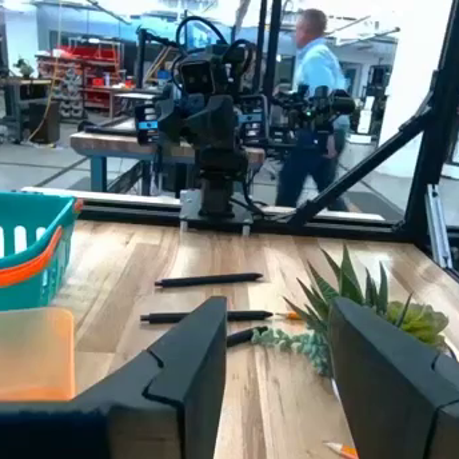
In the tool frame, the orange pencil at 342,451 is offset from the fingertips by 6.1 cm right, 20.0 cm down and 15.3 cm forward.
